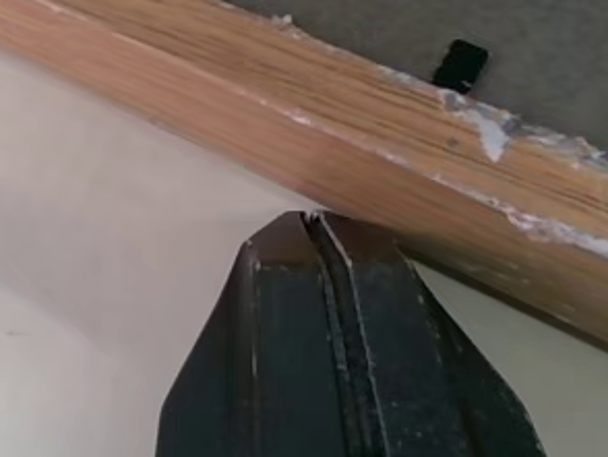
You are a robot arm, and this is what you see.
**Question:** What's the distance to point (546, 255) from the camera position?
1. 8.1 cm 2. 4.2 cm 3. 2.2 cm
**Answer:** 1

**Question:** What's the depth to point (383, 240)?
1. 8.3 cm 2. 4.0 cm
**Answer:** 1

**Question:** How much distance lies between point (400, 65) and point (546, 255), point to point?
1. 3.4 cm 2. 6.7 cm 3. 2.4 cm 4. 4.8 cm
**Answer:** 3

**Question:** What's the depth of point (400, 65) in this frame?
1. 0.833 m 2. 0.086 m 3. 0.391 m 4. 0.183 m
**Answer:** 2

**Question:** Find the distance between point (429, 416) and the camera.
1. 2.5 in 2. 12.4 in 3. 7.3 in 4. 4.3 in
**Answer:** 1

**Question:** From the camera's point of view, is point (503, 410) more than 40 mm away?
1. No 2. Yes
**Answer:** 2

